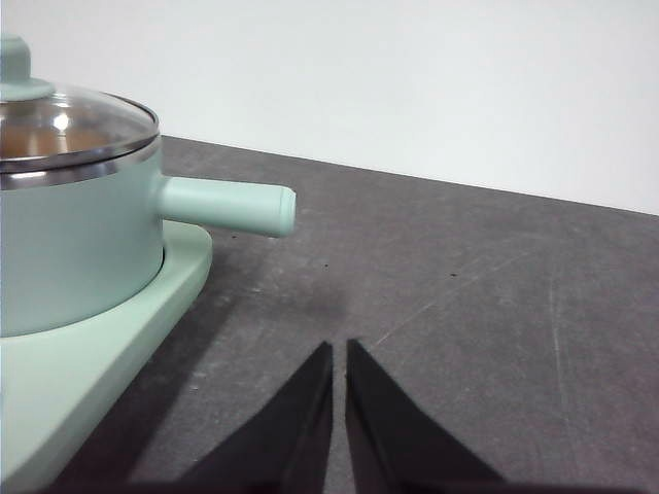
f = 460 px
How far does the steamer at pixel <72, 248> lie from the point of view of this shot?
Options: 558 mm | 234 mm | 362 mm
234 mm
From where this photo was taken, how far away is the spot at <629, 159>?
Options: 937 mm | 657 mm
657 mm
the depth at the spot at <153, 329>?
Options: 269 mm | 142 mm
269 mm
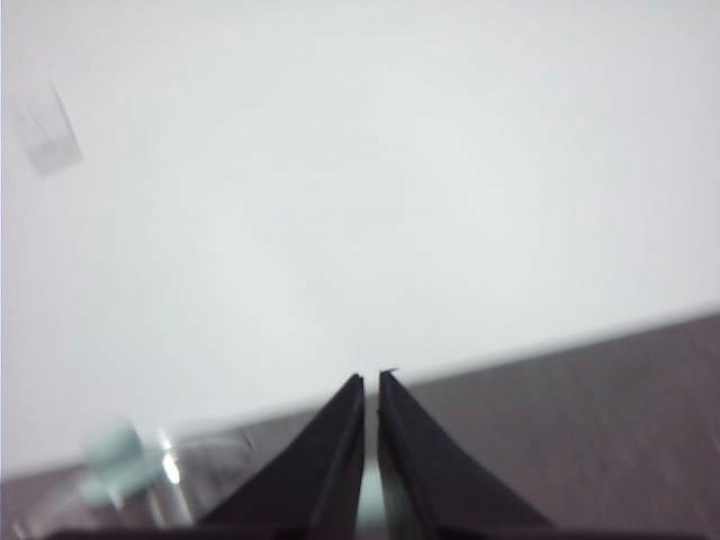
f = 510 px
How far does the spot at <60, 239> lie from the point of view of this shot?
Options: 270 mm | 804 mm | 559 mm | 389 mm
804 mm
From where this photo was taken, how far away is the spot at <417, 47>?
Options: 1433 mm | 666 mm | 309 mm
666 mm
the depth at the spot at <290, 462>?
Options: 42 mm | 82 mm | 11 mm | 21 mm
82 mm
